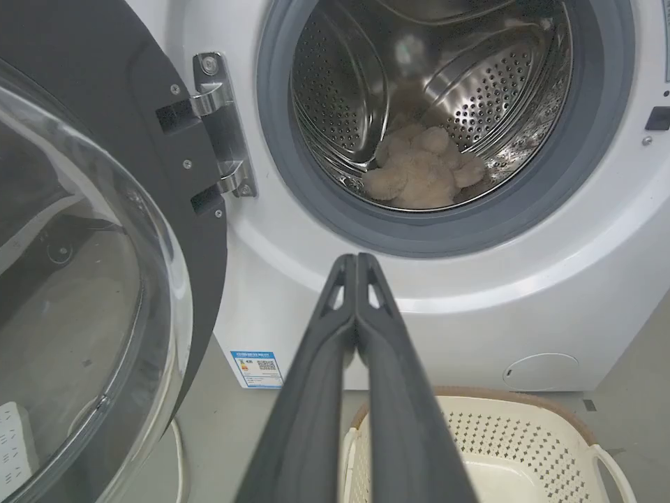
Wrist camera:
Which is farther from the spot the photo was taken from, the surface at (443, 223) or the steel drum seen at (475, 91)? -> the steel drum seen at (475, 91)
Which object lies further away from the lens, the grey seal seen at (440, 237) or the surface at (146, 66)? -> the grey seal seen at (440, 237)
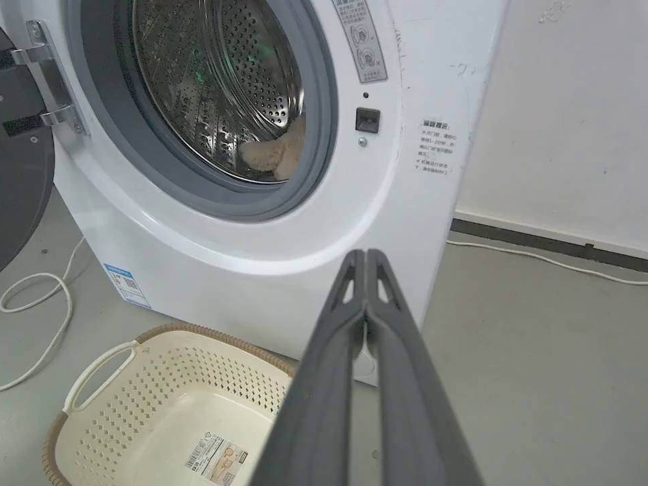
Which is farther from the spot the photo was taken from, the label seen at (217, 460) or the surface at (123, 277)? -> the surface at (123, 277)
Which object lies further away from the lens, the surface at (161, 266) or the surface at (602, 267)? -> the surface at (602, 267)
